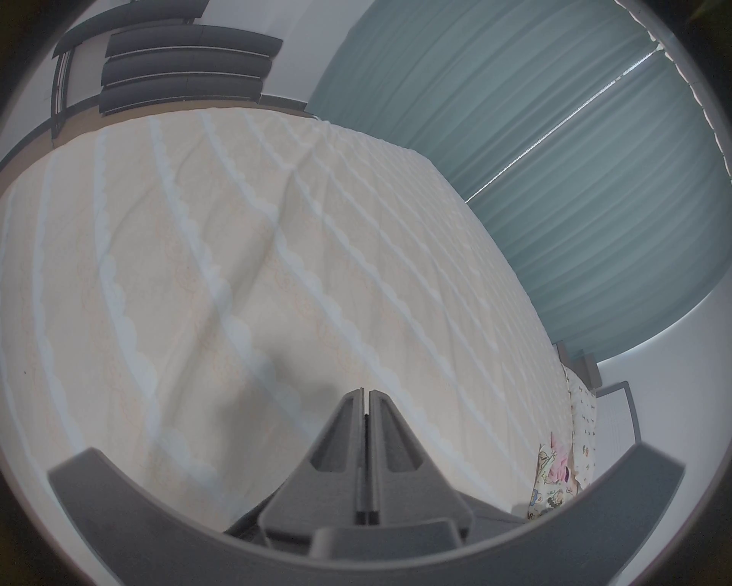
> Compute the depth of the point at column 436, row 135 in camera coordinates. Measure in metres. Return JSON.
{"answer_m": 1.101}
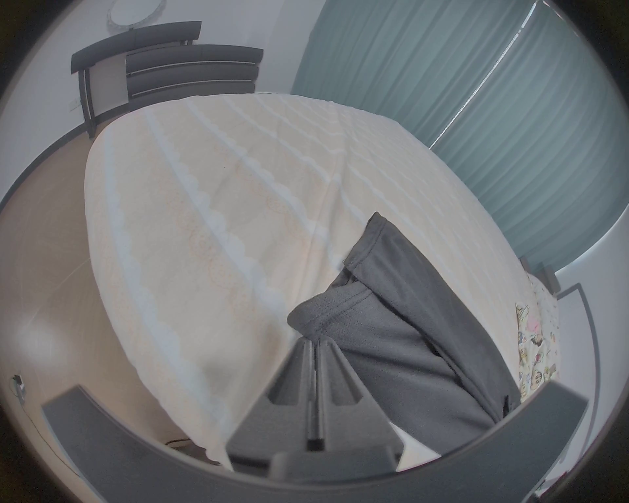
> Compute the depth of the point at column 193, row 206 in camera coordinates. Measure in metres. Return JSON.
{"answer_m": 0.128}
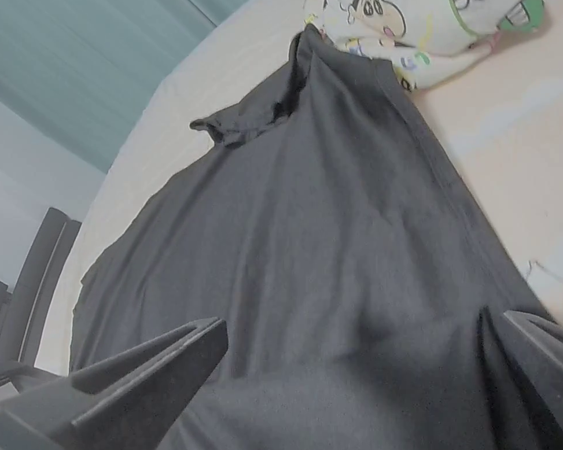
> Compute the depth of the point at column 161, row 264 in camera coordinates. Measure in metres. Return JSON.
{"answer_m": 0.311}
